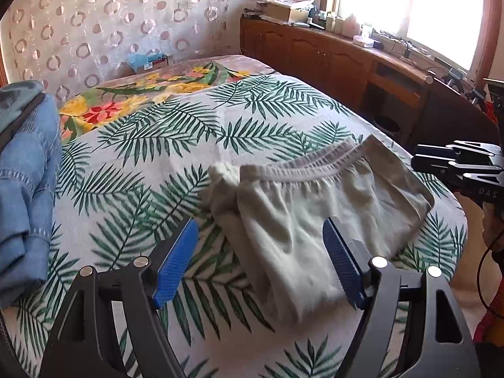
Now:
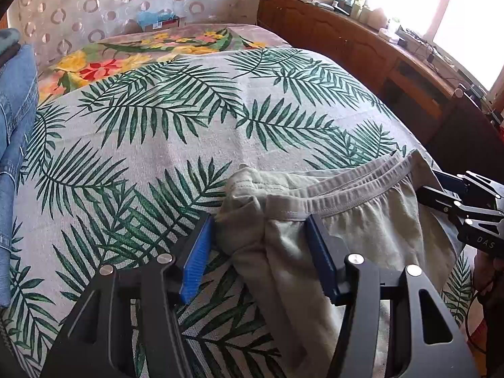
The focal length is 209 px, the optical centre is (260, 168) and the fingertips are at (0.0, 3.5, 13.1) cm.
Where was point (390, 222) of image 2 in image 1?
[343, 194]
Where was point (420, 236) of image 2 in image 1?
[375, 201]
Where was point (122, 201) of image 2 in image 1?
[142, 197]
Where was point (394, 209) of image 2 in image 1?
[346, 184]
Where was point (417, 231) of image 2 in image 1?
[372, 198]
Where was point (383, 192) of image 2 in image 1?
[336, 172]
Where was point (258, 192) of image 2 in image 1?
[230, 176]
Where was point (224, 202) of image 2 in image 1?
[208, 186]
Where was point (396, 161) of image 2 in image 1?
[349, 146]
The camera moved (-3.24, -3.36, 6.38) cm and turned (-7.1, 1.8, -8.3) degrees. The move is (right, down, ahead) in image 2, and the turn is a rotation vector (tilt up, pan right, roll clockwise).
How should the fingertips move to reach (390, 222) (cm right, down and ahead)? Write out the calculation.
Same point in image 1: (343, 194)
Lens distortion: too large to triangulate
Depth by eye ~ 13.1 cm
Right of the camera ~ 9.8 cm
Down from the camera ~ 4.1 cm
Offset = (right, down, depth) - fingertips = (9.8, 4.1, 13.1) - (0.0, 3.5, 13.1) = (9.8, 0.6, 0.0) cm
If I closed now, would that point be between the fingertips? no
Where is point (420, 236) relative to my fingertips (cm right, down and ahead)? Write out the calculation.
Same point in image 1: (375, 201)
Lens distortion: too large to triangulate
Depth by eye ~ 12.7 cm
Right of the camera ~ 13.2 cm
Down from the camera ~ 5.6 cm
Offset = (right, down, depth) - fingertips = (13.2, 5.6, 12.7) - (0.0, 3.5, 13.1) = (13.2, 2.1, -0.4) cm
If I closed now, would that point be between the fingertips? no
